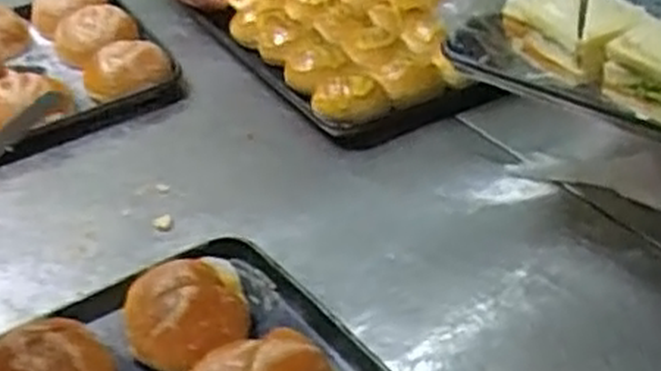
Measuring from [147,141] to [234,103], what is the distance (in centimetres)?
13.5

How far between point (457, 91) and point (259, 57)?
0.309 metres

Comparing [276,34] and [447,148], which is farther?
[276,34]

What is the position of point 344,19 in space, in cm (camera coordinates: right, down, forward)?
(2.1, -25.1, 128.0)

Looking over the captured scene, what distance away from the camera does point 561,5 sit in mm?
894

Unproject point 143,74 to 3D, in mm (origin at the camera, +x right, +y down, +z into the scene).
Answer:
(-271, -161, 1214)

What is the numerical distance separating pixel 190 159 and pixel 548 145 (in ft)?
1.513

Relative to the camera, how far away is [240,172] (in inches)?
43.31

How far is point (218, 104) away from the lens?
1.209 m

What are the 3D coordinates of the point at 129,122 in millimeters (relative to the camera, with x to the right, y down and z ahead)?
(-286, -90, 1194)

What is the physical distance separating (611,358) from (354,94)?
1.618ft

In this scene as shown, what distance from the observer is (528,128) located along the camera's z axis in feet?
3.412

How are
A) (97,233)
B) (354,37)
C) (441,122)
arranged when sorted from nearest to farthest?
(97,233) < (441,122) < (354,37)

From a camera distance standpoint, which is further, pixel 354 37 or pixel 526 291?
pixel 354 37

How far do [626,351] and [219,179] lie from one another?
1.792 feet

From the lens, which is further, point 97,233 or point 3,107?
point 3,107

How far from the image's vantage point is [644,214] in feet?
3.127

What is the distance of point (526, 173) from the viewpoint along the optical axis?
1.007 metres

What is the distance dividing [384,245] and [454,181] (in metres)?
0.136

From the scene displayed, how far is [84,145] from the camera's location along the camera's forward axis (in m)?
1.150

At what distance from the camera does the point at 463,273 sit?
89.0 cm

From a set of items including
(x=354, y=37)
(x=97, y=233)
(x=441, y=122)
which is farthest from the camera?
(x=354, y=37)

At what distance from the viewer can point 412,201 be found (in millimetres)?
987
